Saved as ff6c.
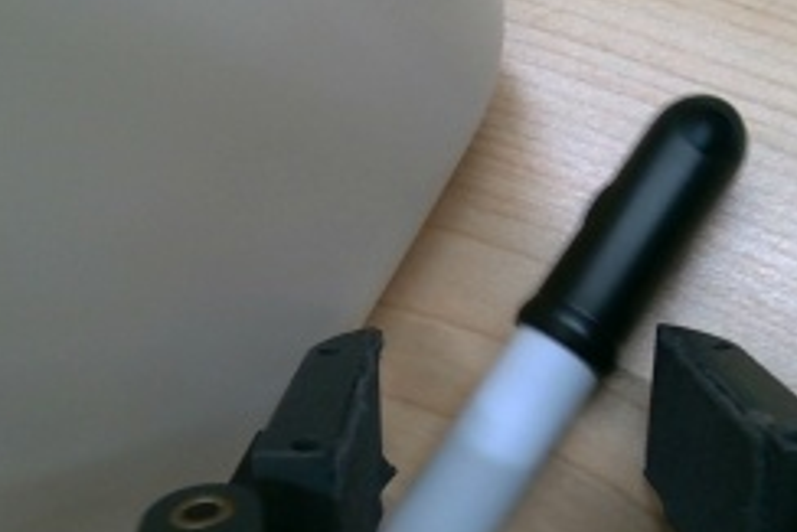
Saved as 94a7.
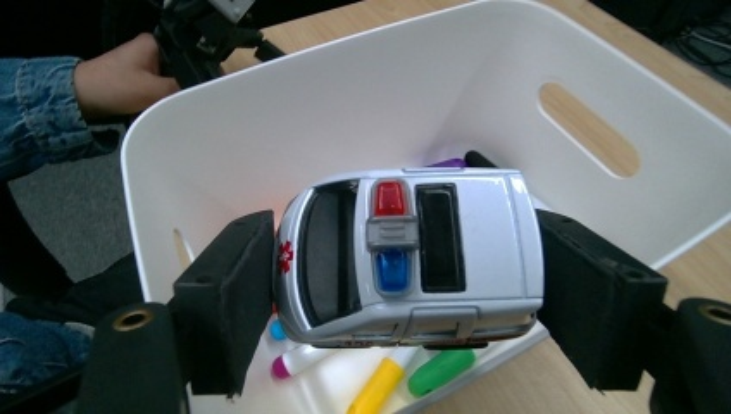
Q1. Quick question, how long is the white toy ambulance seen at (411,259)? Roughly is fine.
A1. 2 inches

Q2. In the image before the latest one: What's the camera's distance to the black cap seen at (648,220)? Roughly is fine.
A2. 4 inches

